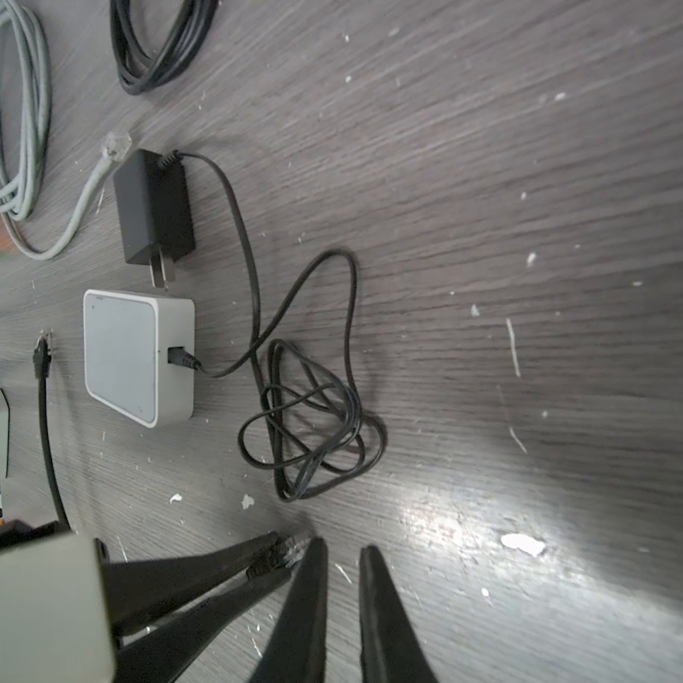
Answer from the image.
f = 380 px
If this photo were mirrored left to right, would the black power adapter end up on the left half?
no

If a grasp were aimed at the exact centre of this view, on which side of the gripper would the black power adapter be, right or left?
left

